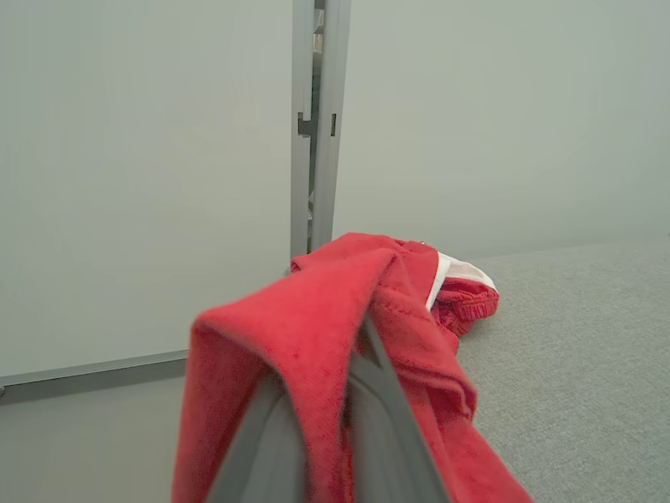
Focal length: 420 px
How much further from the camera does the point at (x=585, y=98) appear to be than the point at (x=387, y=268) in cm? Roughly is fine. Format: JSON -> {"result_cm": 70}
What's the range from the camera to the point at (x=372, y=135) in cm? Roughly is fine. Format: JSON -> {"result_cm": 71}
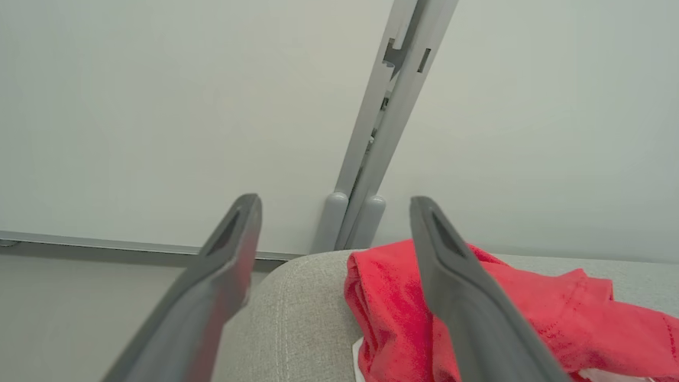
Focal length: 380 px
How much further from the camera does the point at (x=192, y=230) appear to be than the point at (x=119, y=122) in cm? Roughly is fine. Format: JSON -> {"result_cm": 13}
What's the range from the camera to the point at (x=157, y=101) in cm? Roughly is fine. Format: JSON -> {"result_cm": 49}
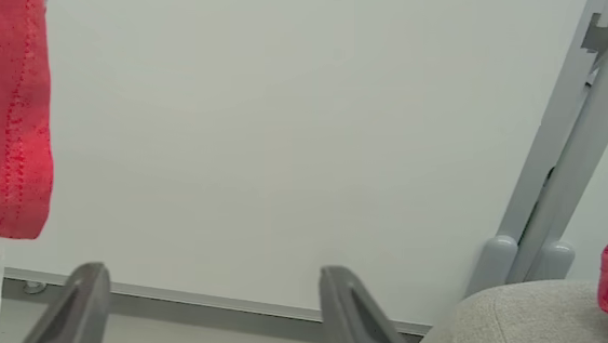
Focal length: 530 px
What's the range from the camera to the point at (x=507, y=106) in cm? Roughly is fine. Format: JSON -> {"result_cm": 64}
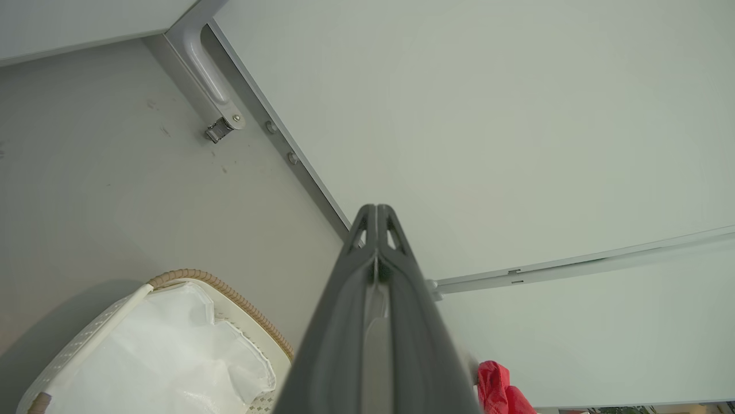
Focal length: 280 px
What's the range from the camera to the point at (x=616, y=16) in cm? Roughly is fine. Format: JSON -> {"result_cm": 43}
